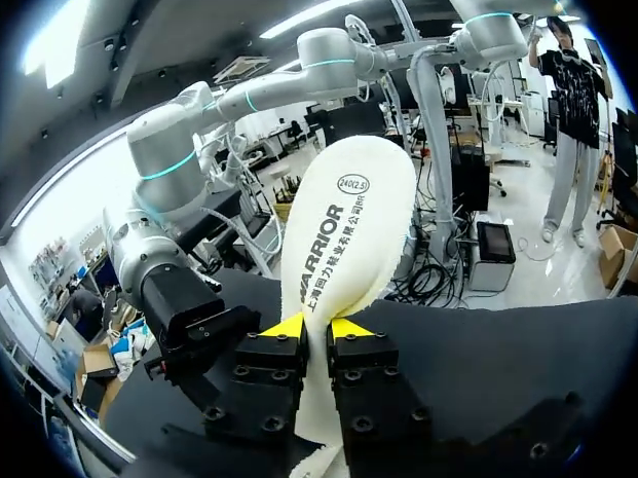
* **far object point (448,180) vs point (267,199):** Point (267,199)
* **far object point (495,180) vs point (219,146):** Point (495,180)
* **far object point (275,387) vs point (483,352):** Point (483,352)
* **point (339,49) depth estimate:** 14 inches
